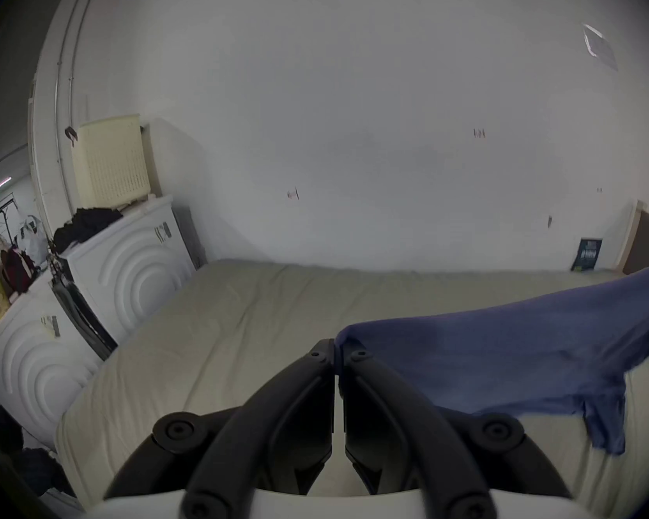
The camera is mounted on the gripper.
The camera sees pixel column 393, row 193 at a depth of 68 cm.
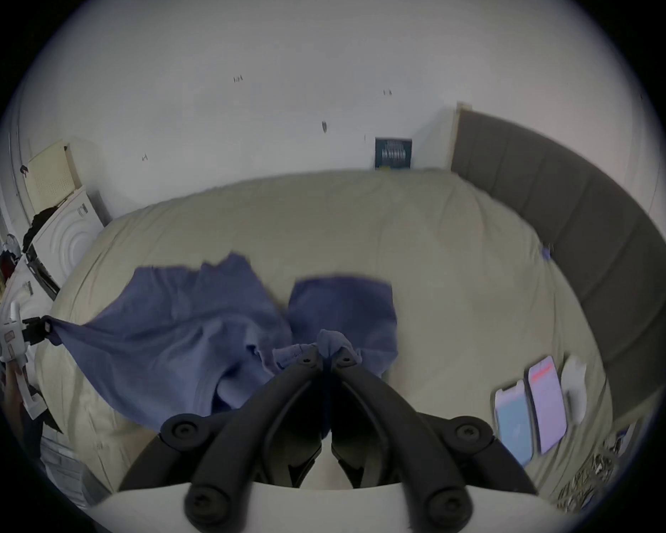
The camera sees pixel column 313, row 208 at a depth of 53 cm.
